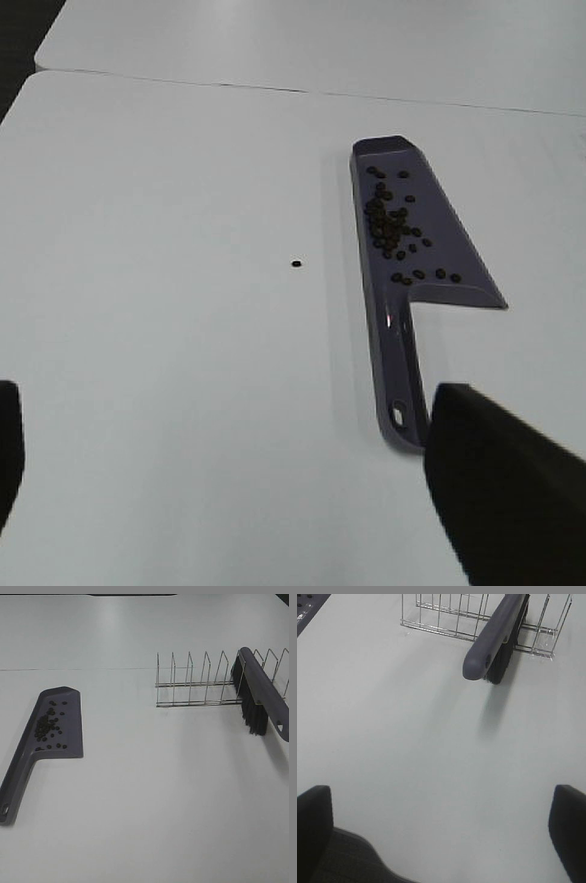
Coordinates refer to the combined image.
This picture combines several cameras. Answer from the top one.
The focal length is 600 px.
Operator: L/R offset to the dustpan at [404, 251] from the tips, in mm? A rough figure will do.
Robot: 158 mm to the right
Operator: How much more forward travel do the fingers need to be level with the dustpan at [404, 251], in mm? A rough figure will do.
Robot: 390 mm
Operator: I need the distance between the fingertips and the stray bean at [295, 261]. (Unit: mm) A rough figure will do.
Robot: 388 mm
